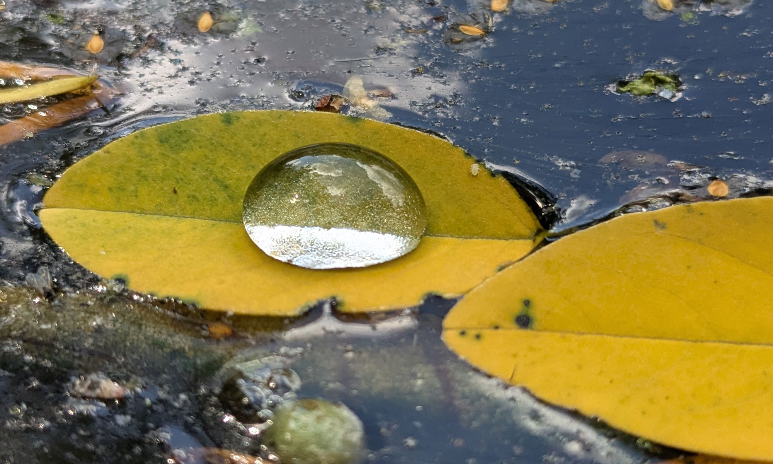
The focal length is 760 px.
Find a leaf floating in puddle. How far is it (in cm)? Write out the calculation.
Position in the image: (210, 246)
Opposite edges: (44, 204), (538, 227)
Span in the image = sqrt((538 - 44)**2 + (227 - 204)**2) = 495 px
Actual span ~ 2.4 cm
Depth = focal length * actual span / span in the image = 760 * 2.4 / 495 = 3.7 cm
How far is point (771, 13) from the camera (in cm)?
4.7
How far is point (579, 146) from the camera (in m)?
0.04
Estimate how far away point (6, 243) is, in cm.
3.9
